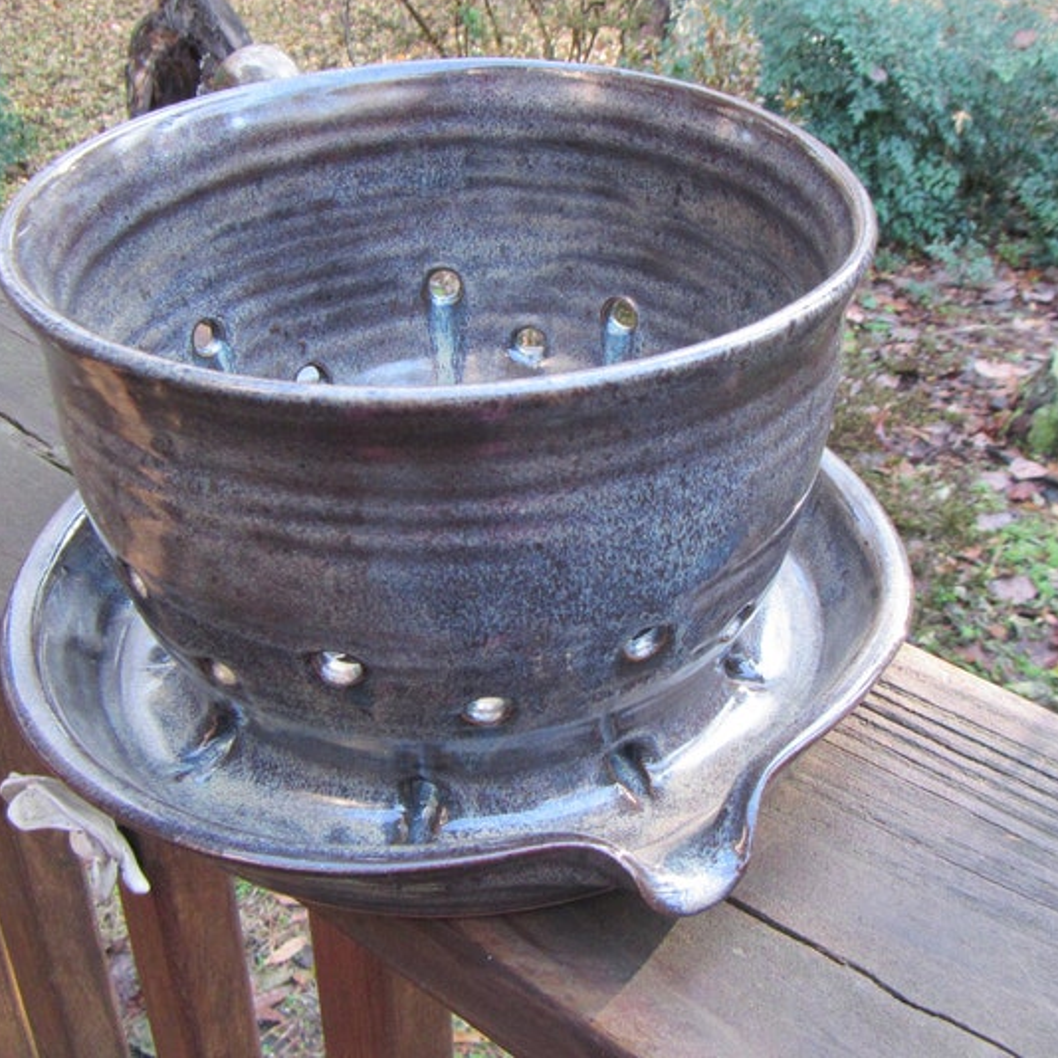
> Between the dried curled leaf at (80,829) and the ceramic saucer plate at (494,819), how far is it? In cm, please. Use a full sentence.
Between the ceramic saucer plate at (494,819) and the dried curled leaf at (80,829), the distance is 12.9 centimetres.
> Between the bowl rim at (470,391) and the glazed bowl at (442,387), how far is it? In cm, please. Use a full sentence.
Between the glazed bowl at (442,387) and the bowl rim at (470,391), the distance is 2.9 centimetres.
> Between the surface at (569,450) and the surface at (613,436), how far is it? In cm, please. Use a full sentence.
Between the surface at (613,436) and the surface at (569,450), the distance is 0.9 centimetres.
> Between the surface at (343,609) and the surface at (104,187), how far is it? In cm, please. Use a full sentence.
Between the surface at (104,187) and the surface at (343,609), the distance is 12.9 centimetres.
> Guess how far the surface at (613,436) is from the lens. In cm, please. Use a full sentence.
The surface at (613,436) has a depth from the camera of 36.7 centimetres.
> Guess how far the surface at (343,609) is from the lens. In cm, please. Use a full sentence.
The camera is separated from the surface at (343,609) by 38.2 centimetres.
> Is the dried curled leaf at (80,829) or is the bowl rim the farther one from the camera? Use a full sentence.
Ranking the dried curled leaf at (80,829) and the bowl rim by depth, the farther comes out as the dried curled leaf.
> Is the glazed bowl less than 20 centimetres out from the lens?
no
